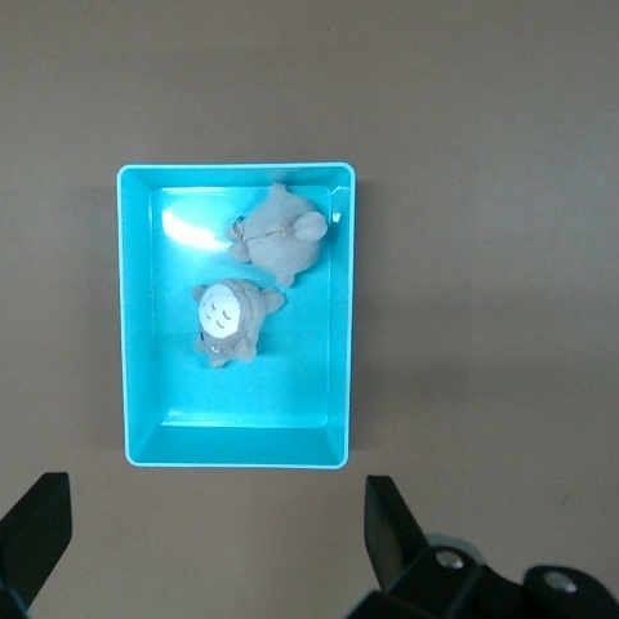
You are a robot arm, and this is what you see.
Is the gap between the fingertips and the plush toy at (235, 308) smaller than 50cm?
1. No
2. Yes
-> 2
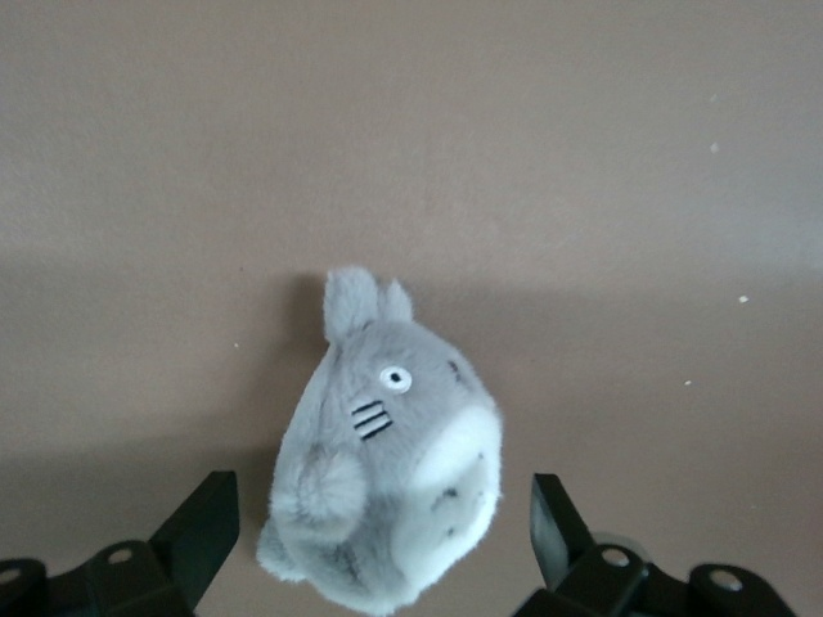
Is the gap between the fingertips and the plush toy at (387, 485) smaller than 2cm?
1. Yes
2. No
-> 2
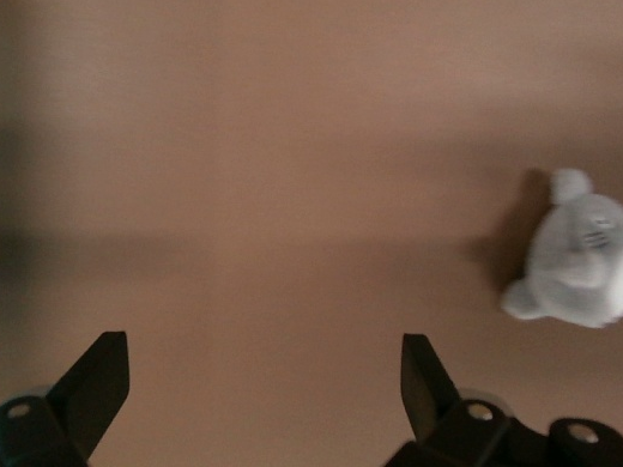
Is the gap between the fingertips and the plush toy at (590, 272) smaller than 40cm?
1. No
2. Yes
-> 2
